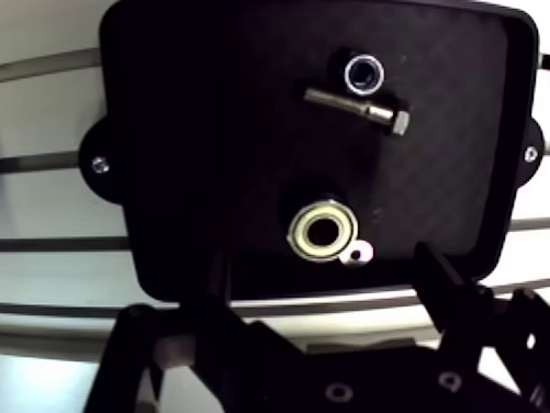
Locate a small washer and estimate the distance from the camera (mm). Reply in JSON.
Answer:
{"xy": [358, 255], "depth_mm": 220}

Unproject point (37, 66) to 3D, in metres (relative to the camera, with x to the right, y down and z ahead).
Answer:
(-0.116, -0.070, 0.176)

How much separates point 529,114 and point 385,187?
8.5 cm

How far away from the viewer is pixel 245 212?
20.4cm

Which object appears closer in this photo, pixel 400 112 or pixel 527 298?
pixel 527 298

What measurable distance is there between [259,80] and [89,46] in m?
0.081

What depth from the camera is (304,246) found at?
205mm

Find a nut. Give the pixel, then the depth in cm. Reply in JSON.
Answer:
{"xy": [363, 74], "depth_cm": 17.3}

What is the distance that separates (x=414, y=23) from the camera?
0.170 meters

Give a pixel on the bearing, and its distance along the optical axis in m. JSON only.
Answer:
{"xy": [323, 229], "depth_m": 0.209}

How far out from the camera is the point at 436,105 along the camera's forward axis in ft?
0.615

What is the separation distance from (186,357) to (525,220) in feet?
0.718

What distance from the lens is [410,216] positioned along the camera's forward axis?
214mm

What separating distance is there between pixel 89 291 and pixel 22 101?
0.117 m

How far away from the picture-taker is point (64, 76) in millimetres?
175

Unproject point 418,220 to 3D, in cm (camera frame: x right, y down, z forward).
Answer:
(7.6, 0.7, 21.5)

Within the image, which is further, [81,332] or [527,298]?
[81,332]

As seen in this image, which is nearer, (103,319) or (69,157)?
(69,157)

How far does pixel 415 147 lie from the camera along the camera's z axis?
0.197 metres

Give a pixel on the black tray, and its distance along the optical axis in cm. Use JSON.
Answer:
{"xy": [183, 132], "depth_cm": 18.3}

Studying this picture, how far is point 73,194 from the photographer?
0.664ft

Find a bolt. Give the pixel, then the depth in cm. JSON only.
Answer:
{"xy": [358, 108], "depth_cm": 17.6}
